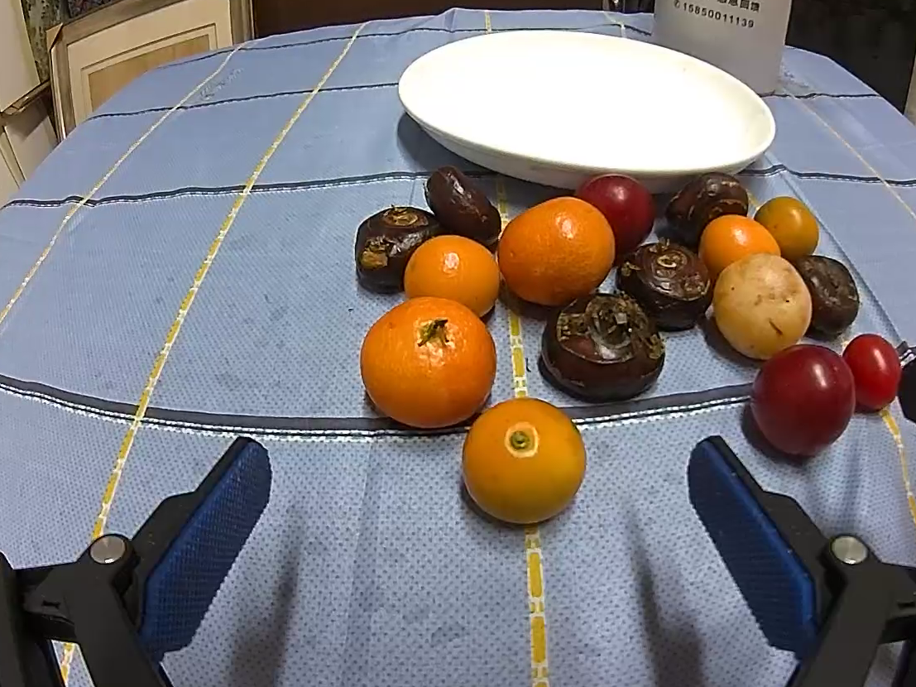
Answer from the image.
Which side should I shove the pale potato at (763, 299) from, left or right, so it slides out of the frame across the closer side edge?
left
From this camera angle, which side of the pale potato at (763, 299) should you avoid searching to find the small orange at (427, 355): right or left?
right
